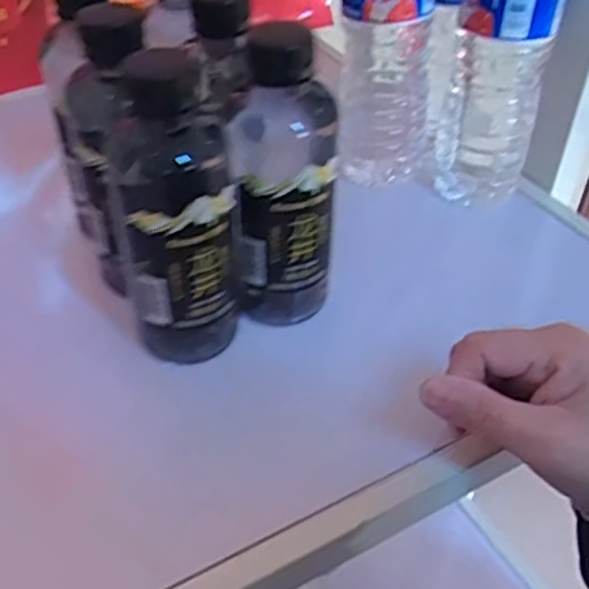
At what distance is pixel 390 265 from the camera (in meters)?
0.556

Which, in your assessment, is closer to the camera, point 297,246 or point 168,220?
point 168,220

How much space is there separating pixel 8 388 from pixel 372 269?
273 mm

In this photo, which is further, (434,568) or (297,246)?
(434,568)

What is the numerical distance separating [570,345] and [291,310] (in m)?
0.160

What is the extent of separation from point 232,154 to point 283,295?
0.306 feet

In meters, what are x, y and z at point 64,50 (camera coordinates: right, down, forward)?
(-0.118, -0.126, 0.373)

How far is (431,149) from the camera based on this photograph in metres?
0.516

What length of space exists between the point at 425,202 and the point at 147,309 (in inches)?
9.30

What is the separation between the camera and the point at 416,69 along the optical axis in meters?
0.496

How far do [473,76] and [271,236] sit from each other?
0.183m

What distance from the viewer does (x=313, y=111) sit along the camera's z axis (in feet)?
1.166

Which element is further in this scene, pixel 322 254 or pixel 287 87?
pixel 322 254

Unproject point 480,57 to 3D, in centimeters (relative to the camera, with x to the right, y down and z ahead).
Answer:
(11.2, -14.3, 44.9)

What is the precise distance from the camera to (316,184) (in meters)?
0.366

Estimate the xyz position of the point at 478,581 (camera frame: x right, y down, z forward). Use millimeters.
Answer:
(171, 267, 695)

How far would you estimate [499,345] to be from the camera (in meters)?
0.328

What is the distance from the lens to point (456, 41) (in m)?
0.468

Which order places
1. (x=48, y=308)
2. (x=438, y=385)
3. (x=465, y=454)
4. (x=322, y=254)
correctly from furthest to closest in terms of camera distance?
1. (x=48, y=308)
2. (x=322, y=254)
3. (x=465, y=454)
4. (x=438, y=385)

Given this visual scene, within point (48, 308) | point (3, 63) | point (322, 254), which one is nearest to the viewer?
point (322, 254)

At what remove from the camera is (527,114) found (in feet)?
1.563

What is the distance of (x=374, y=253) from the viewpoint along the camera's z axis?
1.828 ft

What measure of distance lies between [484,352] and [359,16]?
0.242 meters
